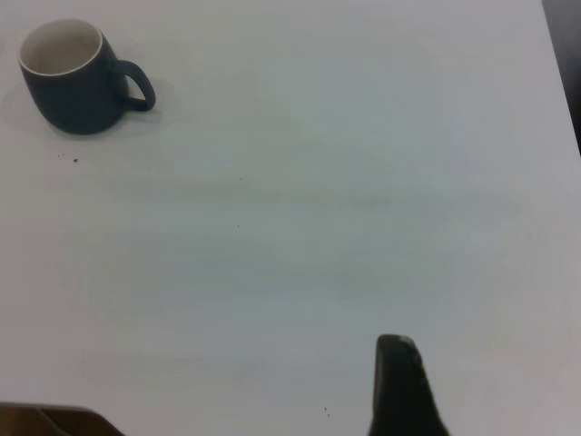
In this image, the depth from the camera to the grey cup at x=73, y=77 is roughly 20 in.
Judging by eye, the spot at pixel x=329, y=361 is 18 in from the camera.
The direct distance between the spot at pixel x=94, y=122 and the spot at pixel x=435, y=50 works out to 15 in.
